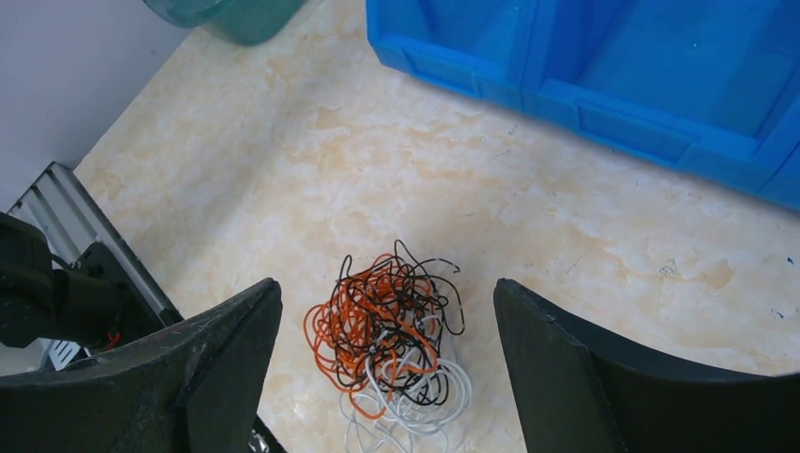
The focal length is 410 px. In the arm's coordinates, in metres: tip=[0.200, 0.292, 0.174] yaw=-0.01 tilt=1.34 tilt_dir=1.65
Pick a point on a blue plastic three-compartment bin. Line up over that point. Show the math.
Blue plastic three-compartment bin: pixel (665, 75)
Going straight down, the gripper lands at: (473, 353)
Offset right in the image ≈ 0.165 m
Offset up in the image ≈ 0.192 m
Image right, in the arm's axes = (cos(yaw), sin(yaw)) = (cos(-0.01), sin(-0.01)) = (1.000, -0.010)
Image up, in the arm's axes = (-sin(yaw), cos(yaw)) = (0.010, 1.000)
Move = offset right × image right + offset up × image up = 0.165 × (1.000, -0.010) + 0.192 × (0.010, 1.000) = (0.167, 0.190) m
Target = tip + move = (0.200, 0.292) + (0.167, 0.190) = (0.367, 0.482) m
Distance to move = √(0.167² + 0.190²) = 0.253 m
Lined up already (within 0.02 m)? 0.253 ≥ 0.02, so no
